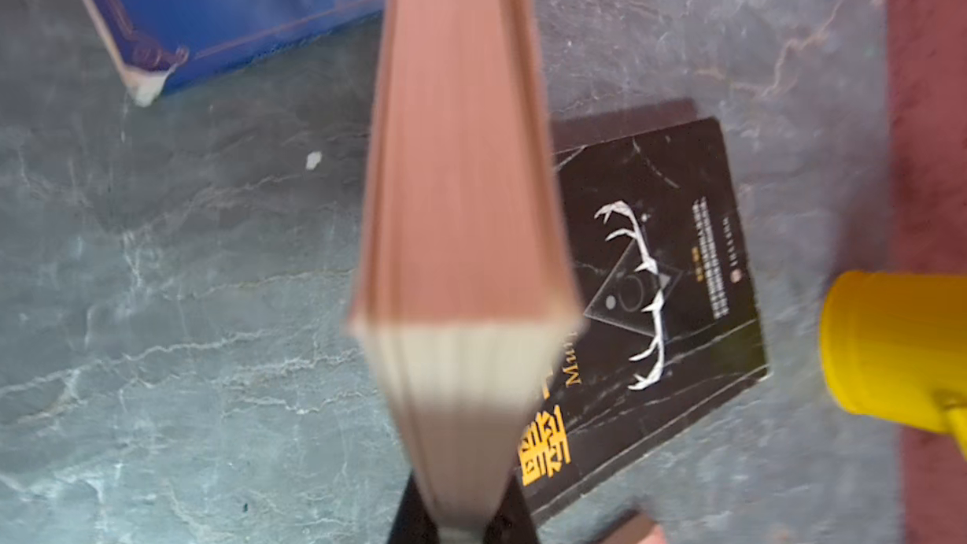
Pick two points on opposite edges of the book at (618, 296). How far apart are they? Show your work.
Real span ≈ 14.5 cm
Endpoints: (588, 146), (649, 450)
Apparent span = √((649 - 588)² + (450 - 146)²) = 310 px
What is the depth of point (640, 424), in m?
0.26
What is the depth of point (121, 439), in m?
0.18
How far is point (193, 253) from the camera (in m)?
0.19
